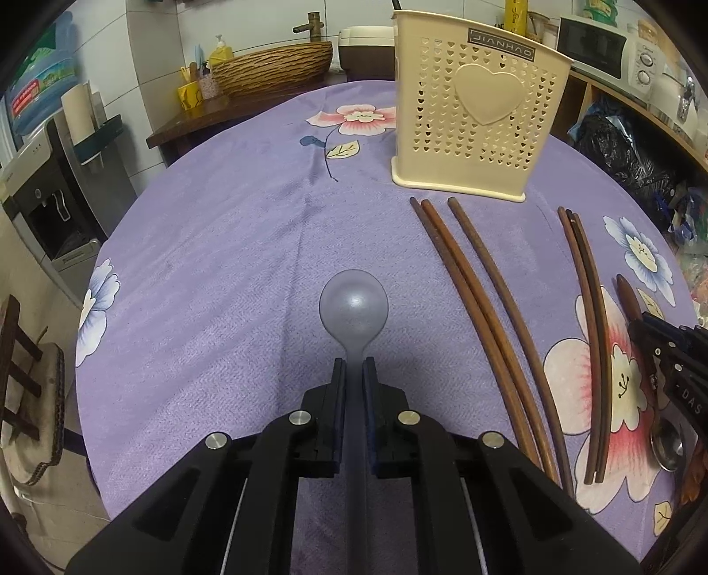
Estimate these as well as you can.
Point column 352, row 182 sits 22cm from the camera.
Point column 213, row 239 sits 19cm from the camera.
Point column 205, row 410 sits 11cm from the camera.
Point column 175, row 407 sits 11cm from the camera.
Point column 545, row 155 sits 29cm from the camera.
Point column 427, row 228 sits 18cm from the camera.
